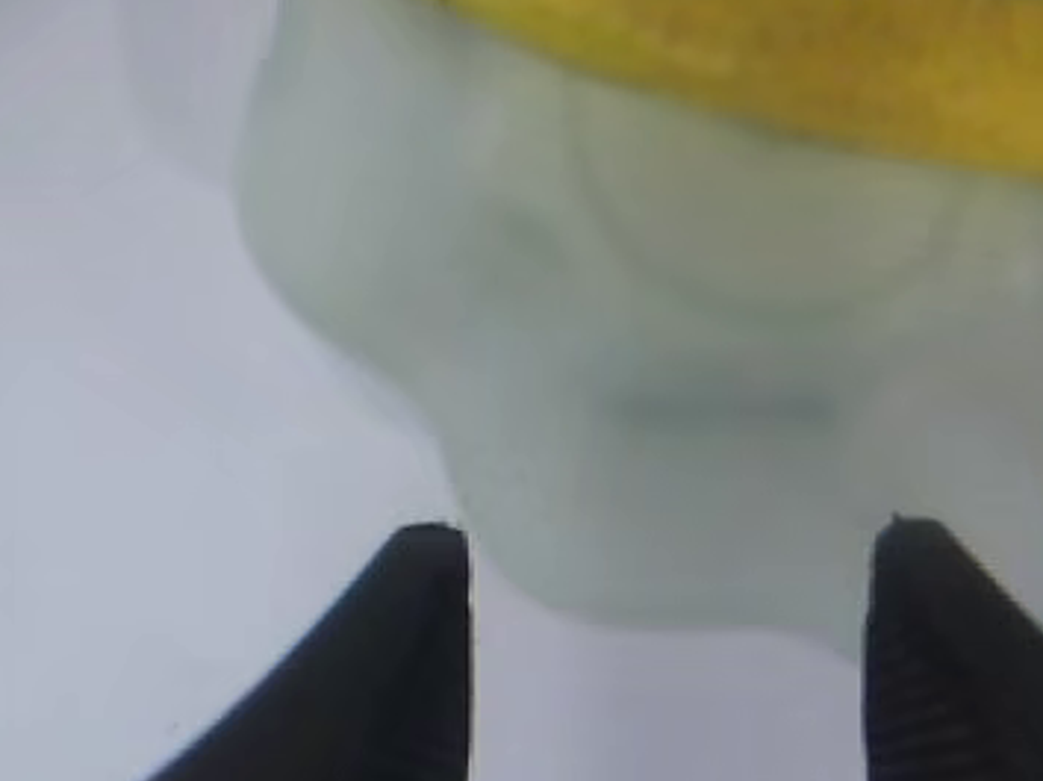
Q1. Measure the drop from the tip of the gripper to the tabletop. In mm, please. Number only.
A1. 168

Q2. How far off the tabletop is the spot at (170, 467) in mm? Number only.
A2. 0

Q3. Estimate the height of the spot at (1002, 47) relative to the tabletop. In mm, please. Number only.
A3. 22

